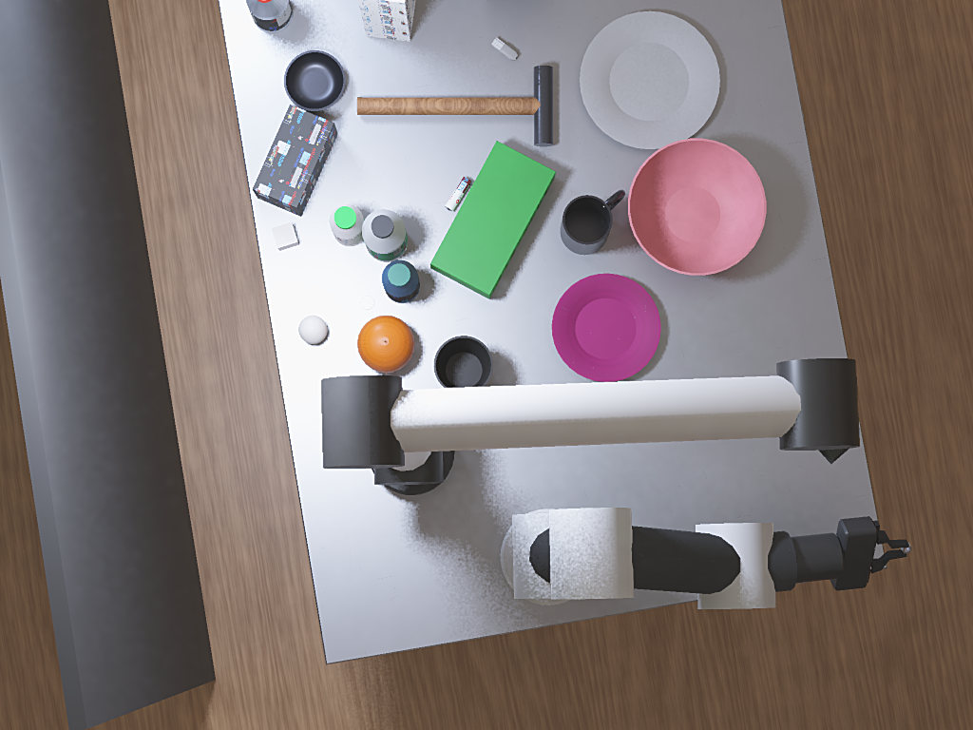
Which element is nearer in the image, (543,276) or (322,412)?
(322,412)

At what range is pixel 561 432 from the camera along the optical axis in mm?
2535

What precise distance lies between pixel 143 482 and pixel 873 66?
1.45 m

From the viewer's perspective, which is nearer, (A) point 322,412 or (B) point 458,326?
(A) point 322,412

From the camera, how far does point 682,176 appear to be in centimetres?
319.1

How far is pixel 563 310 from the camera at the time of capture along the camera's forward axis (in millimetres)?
3169

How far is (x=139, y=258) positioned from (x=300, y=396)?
652mm

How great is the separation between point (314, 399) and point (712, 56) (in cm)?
73.4

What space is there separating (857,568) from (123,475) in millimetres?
1001

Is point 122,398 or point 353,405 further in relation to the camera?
point 122,398

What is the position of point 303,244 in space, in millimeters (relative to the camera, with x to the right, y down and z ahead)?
(-255, -168, 3191)

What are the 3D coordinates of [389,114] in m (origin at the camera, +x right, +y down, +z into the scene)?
(-0.136, -0.350, 3.194)

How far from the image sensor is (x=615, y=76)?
3210 mm

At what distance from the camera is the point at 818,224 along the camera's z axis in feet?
10.48

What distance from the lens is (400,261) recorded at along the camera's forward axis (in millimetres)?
3101

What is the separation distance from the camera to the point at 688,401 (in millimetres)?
2549

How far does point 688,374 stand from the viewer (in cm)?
317.5
